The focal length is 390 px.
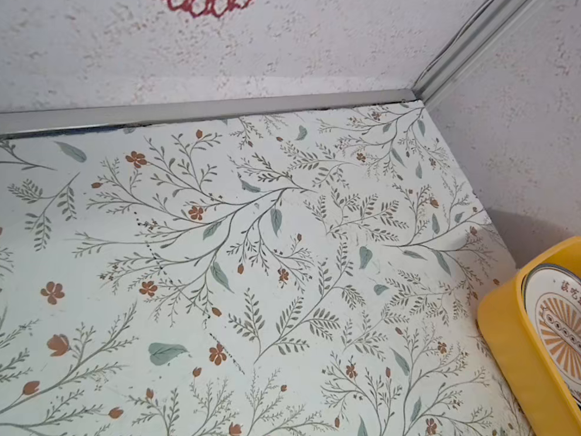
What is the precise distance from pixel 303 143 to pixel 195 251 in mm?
210

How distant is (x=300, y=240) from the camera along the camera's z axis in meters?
0.44

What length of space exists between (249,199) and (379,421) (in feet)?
0.83

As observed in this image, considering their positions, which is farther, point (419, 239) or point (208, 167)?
point (419, 239)

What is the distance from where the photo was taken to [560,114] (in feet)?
2.02

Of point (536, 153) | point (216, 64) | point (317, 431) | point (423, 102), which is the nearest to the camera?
point (317, 431)

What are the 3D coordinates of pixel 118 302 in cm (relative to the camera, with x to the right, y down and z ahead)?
(-14.5, 6.7, 31.3)

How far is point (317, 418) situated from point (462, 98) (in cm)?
57.8

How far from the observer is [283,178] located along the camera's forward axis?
46.7cm

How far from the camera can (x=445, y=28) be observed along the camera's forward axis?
649 millimetres

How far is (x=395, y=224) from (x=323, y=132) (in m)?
0.15

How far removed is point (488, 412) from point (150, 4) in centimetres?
53.6

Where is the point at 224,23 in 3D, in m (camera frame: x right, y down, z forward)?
(-0.072, -0.186, 0.427)

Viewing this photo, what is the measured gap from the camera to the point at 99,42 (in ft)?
1.21

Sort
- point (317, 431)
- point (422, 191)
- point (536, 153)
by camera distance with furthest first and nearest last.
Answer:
point (536, 153), point (422, 191), point (317, 431)

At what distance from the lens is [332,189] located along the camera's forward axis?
19.64 inches

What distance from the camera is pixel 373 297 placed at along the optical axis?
45.0cm

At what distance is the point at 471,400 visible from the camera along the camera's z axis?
0.45 m

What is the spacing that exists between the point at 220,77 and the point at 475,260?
415 millimetres

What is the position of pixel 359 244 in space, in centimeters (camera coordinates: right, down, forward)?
(7.9, 3.2, 47.8)

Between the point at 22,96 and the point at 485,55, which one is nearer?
the point at 22,96

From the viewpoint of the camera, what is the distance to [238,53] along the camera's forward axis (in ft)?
1.55
